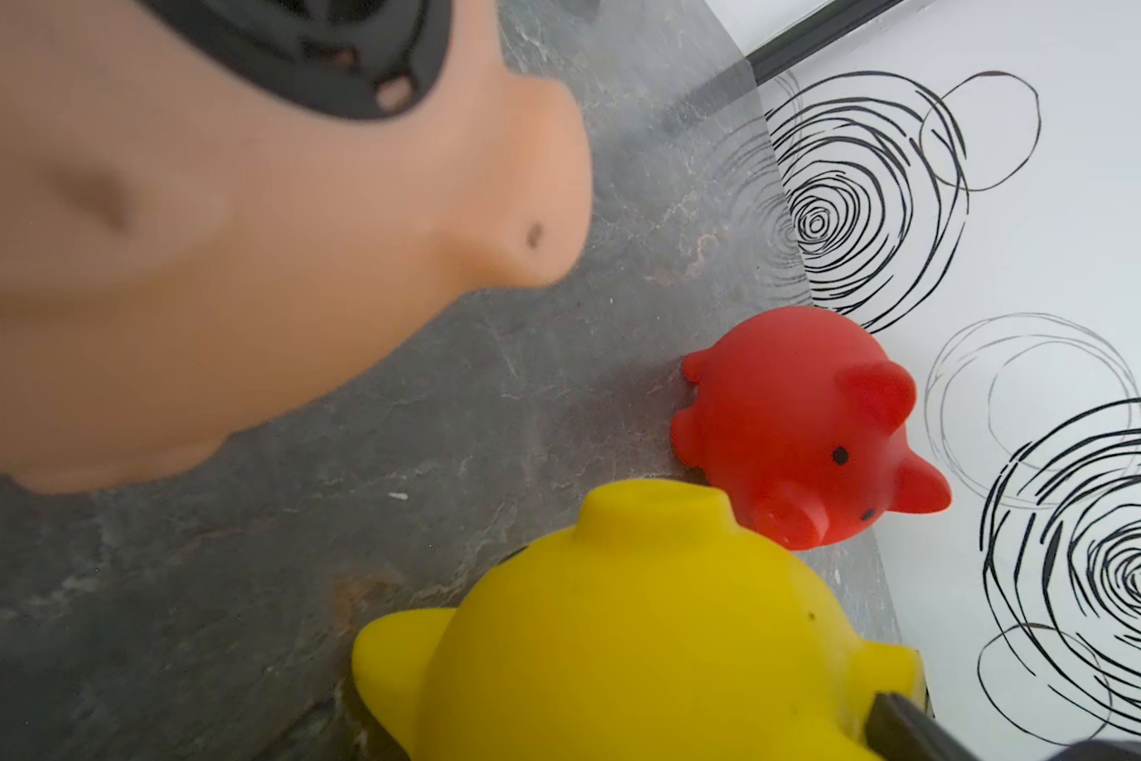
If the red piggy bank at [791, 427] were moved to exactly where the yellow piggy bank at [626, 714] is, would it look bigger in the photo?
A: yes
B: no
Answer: A
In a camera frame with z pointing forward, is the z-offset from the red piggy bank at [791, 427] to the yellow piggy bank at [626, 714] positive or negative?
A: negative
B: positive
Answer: A
